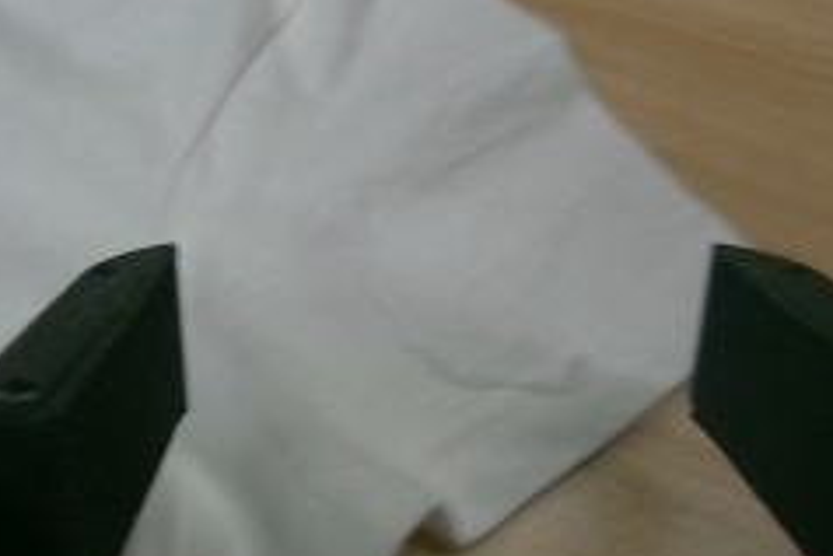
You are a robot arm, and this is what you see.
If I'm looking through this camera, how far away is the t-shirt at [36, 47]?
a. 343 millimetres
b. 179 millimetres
b.

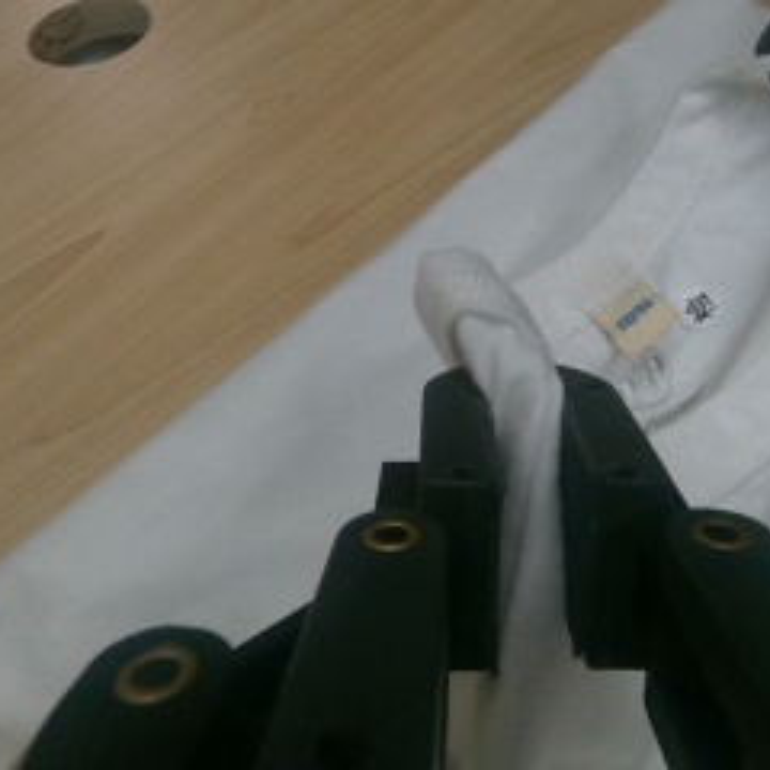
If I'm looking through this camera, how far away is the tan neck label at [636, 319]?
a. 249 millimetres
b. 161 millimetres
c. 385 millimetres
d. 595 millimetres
b.

